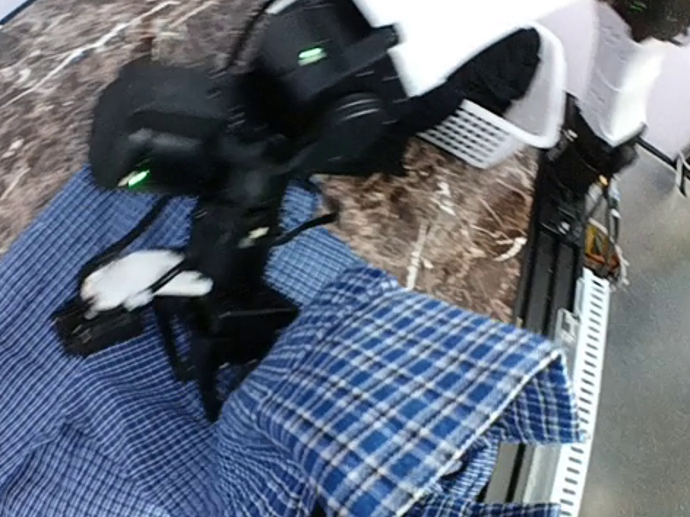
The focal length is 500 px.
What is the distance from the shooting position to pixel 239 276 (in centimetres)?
29.9

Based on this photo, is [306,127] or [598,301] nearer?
[306,127]

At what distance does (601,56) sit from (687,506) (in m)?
0.500

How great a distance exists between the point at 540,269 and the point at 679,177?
423 millimetres

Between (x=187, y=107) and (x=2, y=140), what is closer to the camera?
(x=187, y=107)

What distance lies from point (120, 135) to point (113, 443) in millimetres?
232

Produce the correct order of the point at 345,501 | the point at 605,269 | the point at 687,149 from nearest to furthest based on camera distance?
the point at 345,501
the point at 605,269
the point at 687,149

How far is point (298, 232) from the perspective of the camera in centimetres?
44.6

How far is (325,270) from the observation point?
44.8cm

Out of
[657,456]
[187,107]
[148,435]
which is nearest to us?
[187,107]

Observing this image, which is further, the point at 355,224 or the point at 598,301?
the point at 598,301

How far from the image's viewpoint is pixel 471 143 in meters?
0.533

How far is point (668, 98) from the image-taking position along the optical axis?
2.152 feet

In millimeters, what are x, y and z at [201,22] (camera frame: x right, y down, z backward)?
(-185, -302, -577)

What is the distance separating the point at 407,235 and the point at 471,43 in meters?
0.277

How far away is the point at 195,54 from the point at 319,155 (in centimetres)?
38.5

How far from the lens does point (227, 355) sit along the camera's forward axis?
0.296 metres

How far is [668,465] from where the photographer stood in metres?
0.458

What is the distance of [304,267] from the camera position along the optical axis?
442mm

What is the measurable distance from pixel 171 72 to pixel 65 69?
0.366 metres

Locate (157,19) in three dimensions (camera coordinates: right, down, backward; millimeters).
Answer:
(-241, -303, -560)

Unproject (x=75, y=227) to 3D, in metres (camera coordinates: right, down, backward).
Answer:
(-0.235, -0.025, -0.393)

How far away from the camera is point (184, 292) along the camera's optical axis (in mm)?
284
